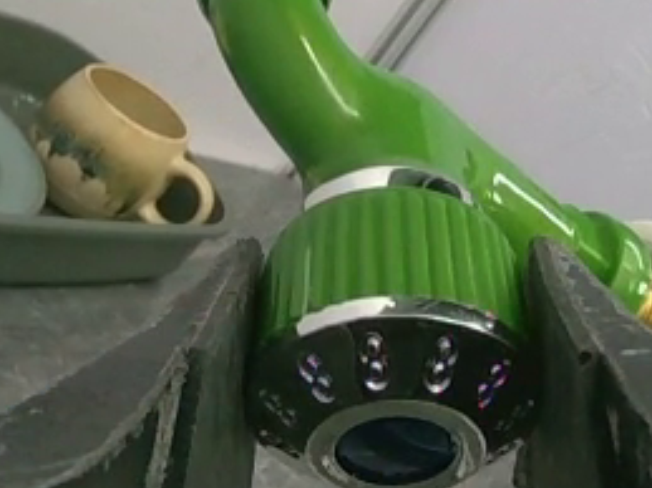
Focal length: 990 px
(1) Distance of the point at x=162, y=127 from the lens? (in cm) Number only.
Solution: 72.0
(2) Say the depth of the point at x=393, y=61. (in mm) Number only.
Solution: 1046
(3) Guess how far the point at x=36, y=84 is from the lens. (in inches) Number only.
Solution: 31.3
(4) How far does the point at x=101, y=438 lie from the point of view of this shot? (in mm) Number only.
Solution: 83
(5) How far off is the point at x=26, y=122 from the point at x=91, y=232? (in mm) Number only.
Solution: 225
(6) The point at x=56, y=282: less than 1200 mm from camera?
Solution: Yes.
